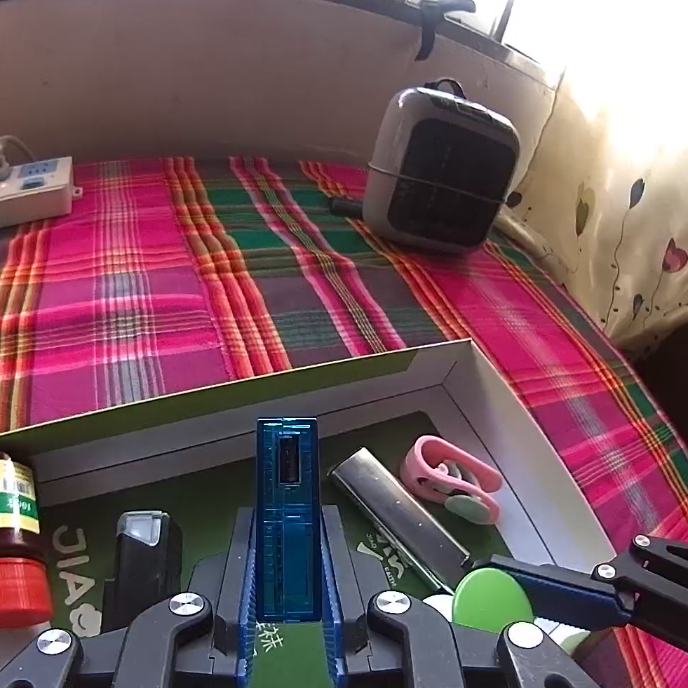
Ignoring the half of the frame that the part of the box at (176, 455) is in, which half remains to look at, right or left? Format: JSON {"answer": "right"}
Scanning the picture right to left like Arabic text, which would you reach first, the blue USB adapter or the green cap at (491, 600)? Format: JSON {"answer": "the green cap"}
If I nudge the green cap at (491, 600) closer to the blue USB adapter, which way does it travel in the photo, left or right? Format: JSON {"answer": "left"}
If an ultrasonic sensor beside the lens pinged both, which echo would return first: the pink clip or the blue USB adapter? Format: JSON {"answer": "the blue USB adapter"}
